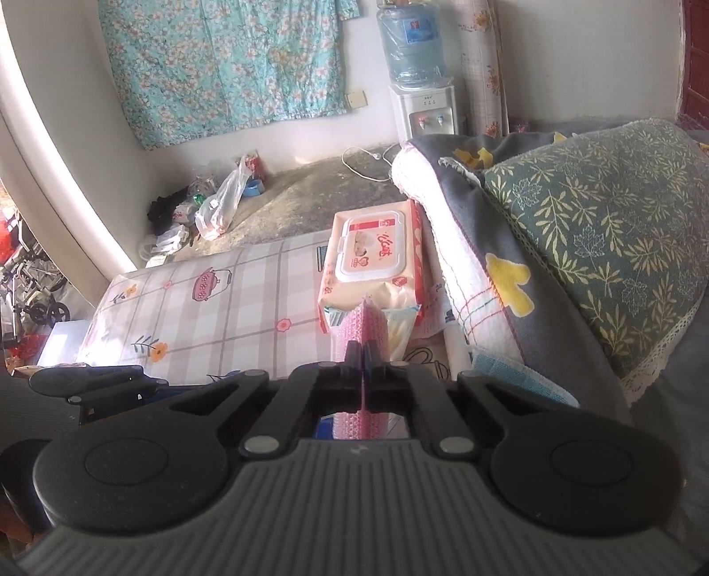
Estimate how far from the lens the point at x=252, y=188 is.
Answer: roughly 1.655 m
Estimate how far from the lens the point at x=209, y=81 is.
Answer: roughly 1.364 m
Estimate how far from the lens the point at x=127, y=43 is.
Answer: roughly 1.103 m
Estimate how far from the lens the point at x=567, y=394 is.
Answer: roughly 0.179 m
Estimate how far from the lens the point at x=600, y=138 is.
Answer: roughly 0.326 m
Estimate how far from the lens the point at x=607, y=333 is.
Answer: roughly 0.208 m
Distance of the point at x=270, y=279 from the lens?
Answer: roughly 0.459 m
